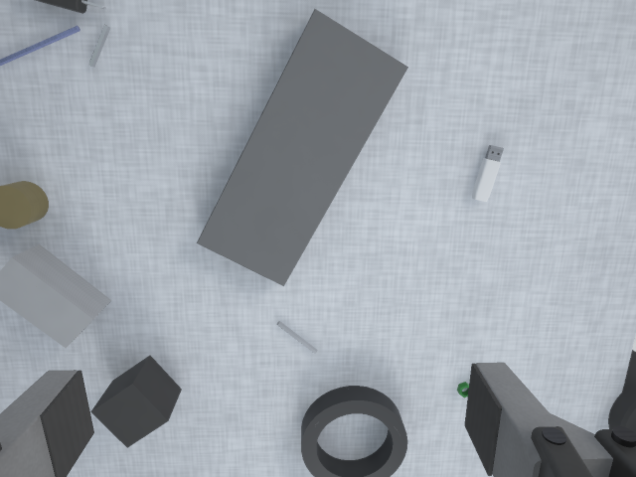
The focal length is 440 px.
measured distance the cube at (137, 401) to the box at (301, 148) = 26.0 centimeters
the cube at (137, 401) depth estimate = 38.1 centimeters
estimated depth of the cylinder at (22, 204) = 35.1 centimeters
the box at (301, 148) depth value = 35.1 centimeters
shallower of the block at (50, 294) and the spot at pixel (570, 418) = the block at (50, 294)
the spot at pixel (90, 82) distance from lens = 35.4 centimeters
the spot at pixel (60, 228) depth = 38.5 centimeters
